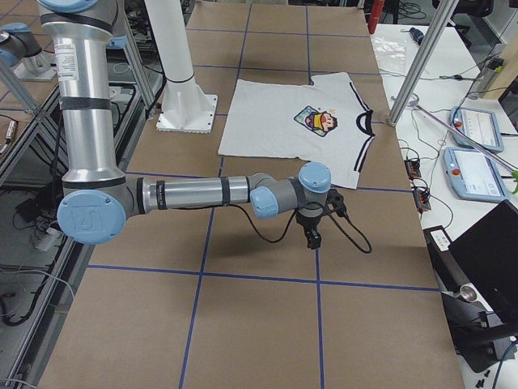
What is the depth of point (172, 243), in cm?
108.9
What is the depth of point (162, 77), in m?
1.29
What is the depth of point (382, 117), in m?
1.47
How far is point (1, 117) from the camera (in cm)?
150.8
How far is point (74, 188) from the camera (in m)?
0.57
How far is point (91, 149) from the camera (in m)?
0.57
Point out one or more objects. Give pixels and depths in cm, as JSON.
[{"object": "red cylinder object", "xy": [375, 13], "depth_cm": 202.1}, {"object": "aluminium frame post", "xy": [444, 14], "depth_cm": 101.2}, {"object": "clear plastic bag", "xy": [393, 55], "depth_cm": 197.1}, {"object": "black power strip plugs", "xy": [422, 197], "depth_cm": 129.2}, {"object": "black monitor on stand", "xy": [481, 314], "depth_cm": 99.6}]
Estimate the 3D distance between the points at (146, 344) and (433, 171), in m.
1.39
